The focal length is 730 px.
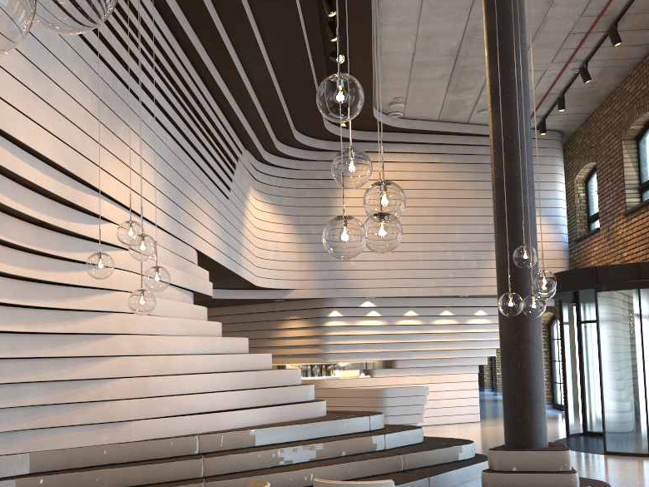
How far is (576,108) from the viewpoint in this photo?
46.8 feet

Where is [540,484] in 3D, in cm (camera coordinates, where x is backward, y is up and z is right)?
(-598, -201, 180)

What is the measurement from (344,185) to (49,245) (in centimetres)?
298

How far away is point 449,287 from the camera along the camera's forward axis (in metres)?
14.7

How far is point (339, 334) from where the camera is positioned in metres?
14.7

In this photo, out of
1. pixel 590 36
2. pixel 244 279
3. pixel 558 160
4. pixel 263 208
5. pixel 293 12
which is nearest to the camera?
pixel 293 12

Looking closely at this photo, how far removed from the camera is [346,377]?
15305mm

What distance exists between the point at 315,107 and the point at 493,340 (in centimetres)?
710

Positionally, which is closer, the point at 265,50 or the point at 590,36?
the point at 265,50

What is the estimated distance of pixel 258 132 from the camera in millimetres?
12727

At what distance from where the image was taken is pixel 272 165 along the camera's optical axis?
14.1 meters

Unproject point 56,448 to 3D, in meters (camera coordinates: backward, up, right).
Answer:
(-5.62, -1.59, -2.09)

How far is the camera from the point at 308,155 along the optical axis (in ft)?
47.4

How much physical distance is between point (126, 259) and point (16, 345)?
51.0 inches

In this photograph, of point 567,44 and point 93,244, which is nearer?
point 93,244

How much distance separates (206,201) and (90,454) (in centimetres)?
432

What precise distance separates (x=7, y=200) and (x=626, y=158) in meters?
11.2

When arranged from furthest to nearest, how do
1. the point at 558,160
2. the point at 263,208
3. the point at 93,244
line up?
the point at 558,160 → the point at 263,208 → the point at 93,244

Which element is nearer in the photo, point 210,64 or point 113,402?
point 113,402

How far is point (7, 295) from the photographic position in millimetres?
4908

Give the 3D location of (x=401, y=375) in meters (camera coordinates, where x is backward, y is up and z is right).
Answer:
(-15.53, -2.83, 1.65)

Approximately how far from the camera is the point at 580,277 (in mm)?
11133

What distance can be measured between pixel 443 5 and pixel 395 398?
7.47 meters
